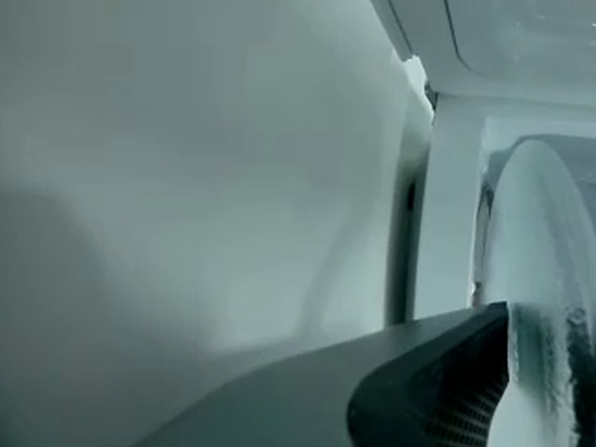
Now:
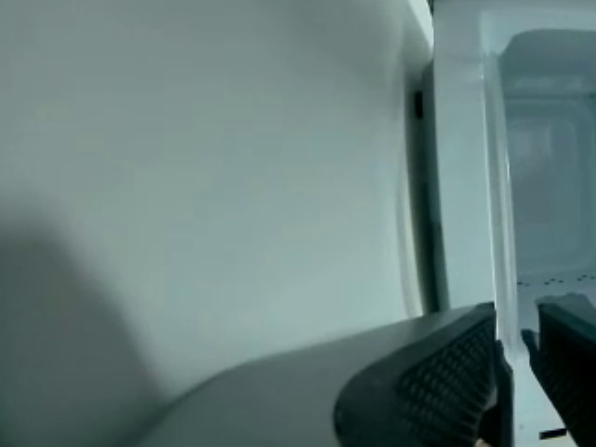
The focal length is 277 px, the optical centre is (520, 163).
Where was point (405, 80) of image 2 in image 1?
[398, 172]
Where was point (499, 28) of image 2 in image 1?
[503, 130]
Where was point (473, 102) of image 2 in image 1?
[463, 216]
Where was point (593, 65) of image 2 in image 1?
out of view
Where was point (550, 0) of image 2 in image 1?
[561, 111]
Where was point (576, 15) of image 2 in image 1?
[589, 127]
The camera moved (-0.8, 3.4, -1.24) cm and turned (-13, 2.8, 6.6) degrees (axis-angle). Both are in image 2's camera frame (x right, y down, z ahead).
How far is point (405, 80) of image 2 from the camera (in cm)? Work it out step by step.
Same point in image 1: (398, 172)
Lens distortion: too large to triangulate
Depth ≈ 16.0 cm
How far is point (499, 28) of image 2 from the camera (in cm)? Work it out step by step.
Same point in image 1: (503, 130)
Lens distortion: too large to triangulate
Depth ≈ 17.2 cm
